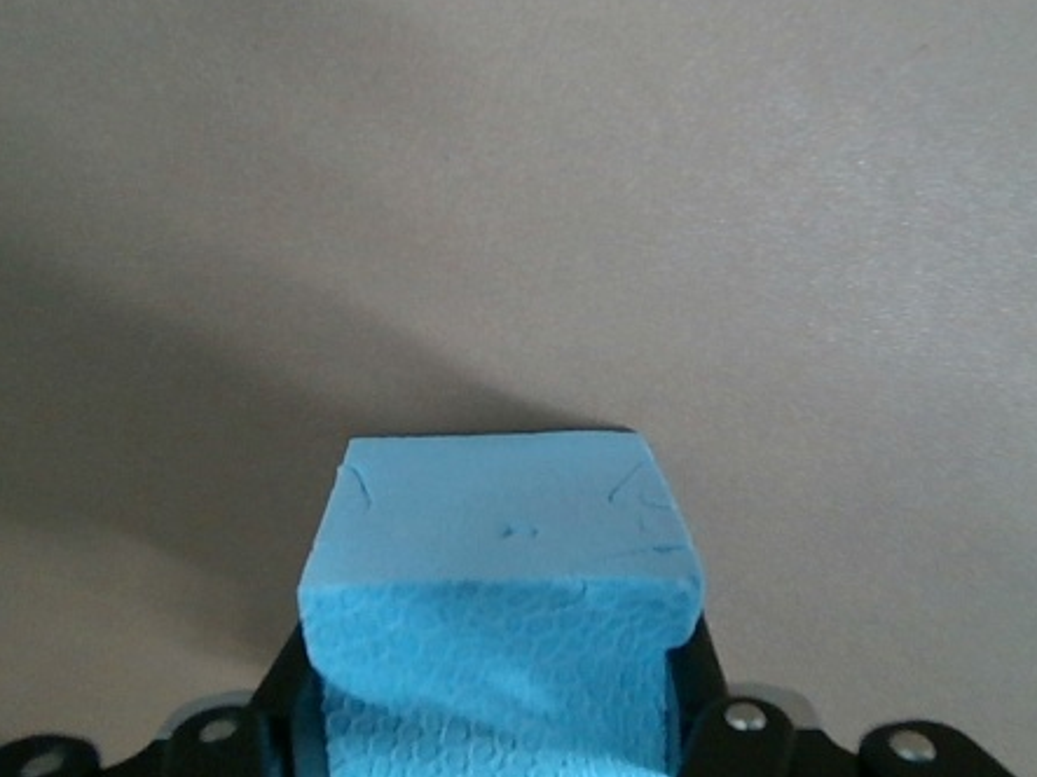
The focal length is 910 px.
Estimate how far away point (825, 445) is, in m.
0.188
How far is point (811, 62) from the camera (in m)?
0.170
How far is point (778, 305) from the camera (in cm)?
18.0
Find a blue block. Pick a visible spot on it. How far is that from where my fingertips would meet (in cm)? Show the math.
Where the fingertips would meet: at (505, 642), depth ≈ 16.4 cm
Blue block: at (499, 588), depth ≈ 13.1 cm
Forward = object depth − fingertip depth = 13.1 − 16.4 = -3.3 cm
Right of the fingertips ≈ 0.1 cm
Down from the fingertips ≈ -2.0 cm
Straight-line distance = √(forward² + right² + down²) = √((-3.3)² + 0.1² + (-2.0)²) = 3.9 cm
